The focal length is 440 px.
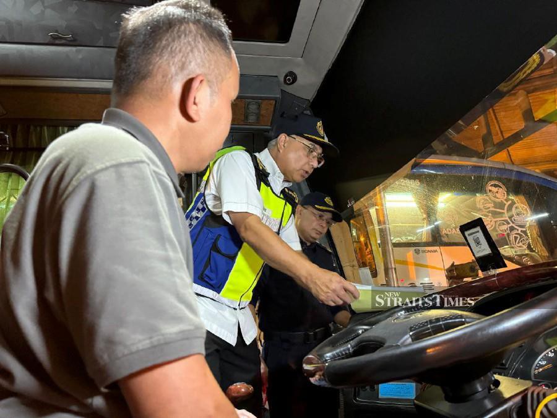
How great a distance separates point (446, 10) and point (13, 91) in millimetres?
2117

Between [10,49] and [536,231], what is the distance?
234 centimetres

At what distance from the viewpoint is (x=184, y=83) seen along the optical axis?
2.08 feet

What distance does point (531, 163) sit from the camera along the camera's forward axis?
84cm

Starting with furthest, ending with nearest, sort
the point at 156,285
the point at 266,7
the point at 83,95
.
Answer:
the point at 83,95
the point at 266,7
the point at 156,285

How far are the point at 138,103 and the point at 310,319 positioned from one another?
1.93 meters

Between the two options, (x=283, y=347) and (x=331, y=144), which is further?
(x=283, y=347)

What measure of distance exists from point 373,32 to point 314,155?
60 cm

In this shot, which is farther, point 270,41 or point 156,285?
point 270,41

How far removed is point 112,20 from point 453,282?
184 centimetres

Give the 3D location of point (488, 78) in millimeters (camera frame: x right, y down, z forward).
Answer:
(619, -385, 1288)

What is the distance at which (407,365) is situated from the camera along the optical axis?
497 millimetres

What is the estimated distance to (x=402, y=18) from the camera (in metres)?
1.73

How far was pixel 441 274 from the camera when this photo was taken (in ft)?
4.56

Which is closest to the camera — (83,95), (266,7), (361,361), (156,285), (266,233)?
(156,285)

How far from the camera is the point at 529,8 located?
109 cm

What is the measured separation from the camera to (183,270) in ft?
1.45

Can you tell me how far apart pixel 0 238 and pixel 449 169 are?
111 centimetres

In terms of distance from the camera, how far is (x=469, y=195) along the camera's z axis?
1113 mm

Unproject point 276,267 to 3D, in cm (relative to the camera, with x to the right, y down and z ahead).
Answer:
(-1, 19, 143)

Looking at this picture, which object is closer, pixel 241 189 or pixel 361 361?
pixel 361 361

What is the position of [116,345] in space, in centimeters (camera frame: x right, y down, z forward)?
(-14, 12, 38)

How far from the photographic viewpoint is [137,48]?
67cm
